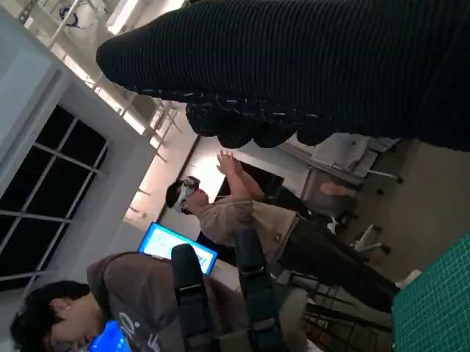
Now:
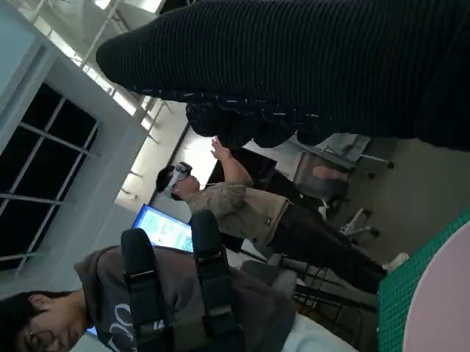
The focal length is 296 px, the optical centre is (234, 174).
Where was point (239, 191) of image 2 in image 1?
[246, 207]
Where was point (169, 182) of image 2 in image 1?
[178, 197]
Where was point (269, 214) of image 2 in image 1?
[278, 230]
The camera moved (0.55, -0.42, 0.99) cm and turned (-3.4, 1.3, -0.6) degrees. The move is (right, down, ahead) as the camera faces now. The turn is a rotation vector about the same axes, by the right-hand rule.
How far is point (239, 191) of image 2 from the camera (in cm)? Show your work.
Same point in image 1: (246, 207)
Lens distortion: small
Corrected for the turn = (246, 207) rotated by (3.4, -1.3, 0.6) degrees = (239, 189)
Parallax in y = 189 − 191 = -2 px, too small to triangulate
Depth by eye ≈ 124.7 cm
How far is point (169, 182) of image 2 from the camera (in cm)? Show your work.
Same point in image 1: (178, 197)
Lens distortion: small
Corrected for the turn = (178, 197) rotated by (3.4, -1.3, 0.6) degrees = (171, 179)
Parallax in y = 179 − 182 = -3 px, too small to triangulate
Depth by eye ≈ 143.7 cm
